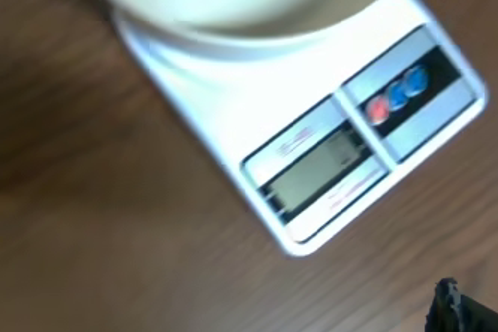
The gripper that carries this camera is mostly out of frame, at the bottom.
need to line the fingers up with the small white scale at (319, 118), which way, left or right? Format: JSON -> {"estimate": "right"}
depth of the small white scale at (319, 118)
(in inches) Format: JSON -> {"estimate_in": 10.6}
